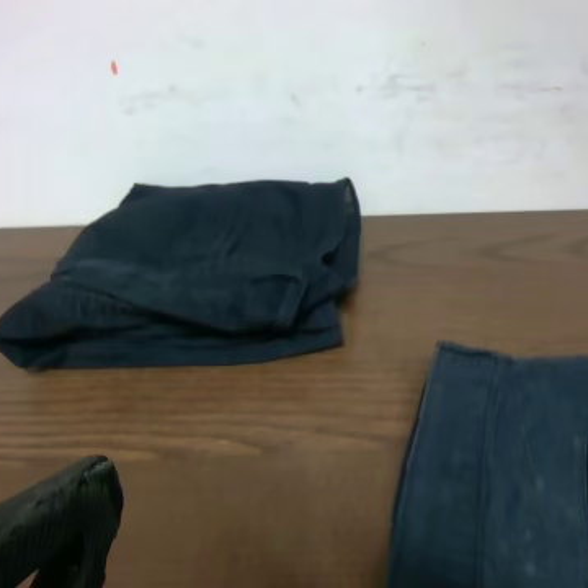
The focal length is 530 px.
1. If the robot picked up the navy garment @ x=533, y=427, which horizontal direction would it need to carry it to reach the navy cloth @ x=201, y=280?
left
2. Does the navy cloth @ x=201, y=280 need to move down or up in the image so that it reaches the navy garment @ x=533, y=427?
down
